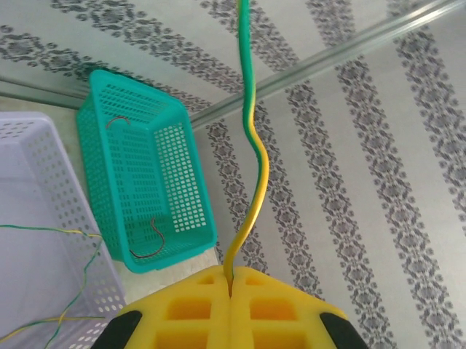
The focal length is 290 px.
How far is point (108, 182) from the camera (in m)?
0.445
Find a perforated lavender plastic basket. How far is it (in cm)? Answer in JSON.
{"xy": [42, 263], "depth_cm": 41.9}
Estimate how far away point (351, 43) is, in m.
0.669
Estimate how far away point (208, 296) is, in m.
0.071
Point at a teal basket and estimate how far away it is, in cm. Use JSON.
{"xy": [144, 176], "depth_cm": 65.1}
